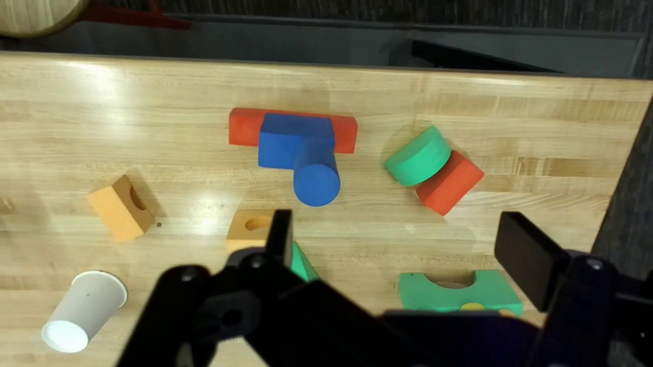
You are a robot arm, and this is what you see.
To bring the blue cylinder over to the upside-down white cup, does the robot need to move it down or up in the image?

Down.

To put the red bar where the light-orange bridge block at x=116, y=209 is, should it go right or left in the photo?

Left.

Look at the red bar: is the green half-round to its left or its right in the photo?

Right.

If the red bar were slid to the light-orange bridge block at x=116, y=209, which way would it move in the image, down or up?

Down.

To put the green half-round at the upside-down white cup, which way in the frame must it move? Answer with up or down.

Down.

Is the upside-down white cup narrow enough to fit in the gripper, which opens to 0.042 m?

No.

